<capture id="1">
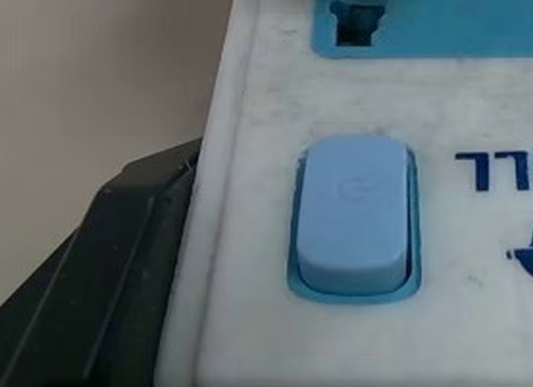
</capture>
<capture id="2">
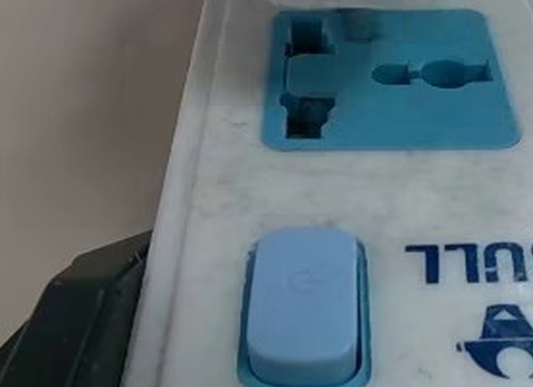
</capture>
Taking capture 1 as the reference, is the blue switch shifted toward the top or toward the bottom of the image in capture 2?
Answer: toward the bottom
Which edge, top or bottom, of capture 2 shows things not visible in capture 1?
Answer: top
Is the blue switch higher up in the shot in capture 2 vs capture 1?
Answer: no
